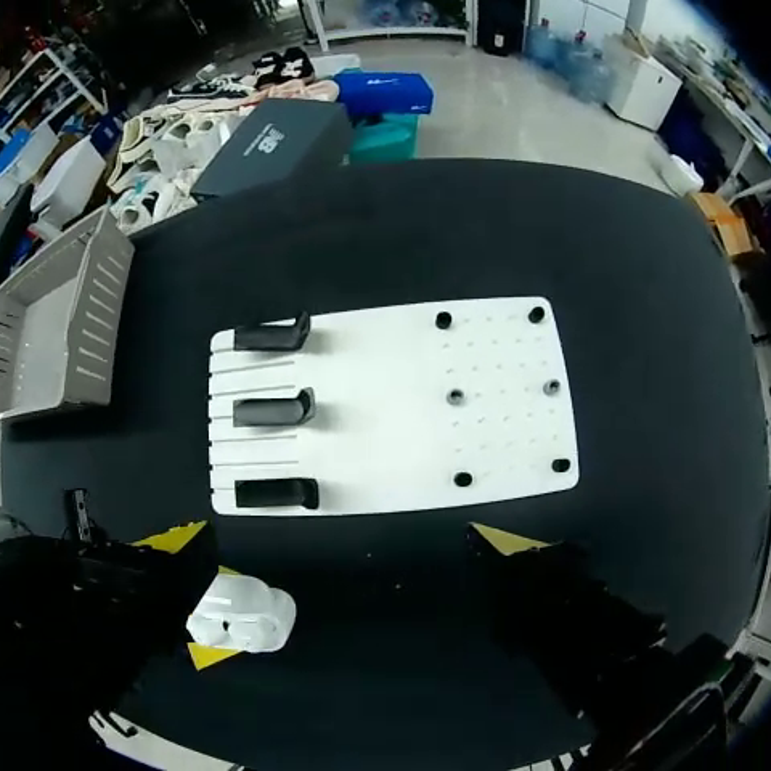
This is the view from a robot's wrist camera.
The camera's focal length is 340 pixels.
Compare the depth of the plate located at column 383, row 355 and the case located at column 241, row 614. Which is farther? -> plate
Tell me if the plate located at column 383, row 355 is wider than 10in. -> no
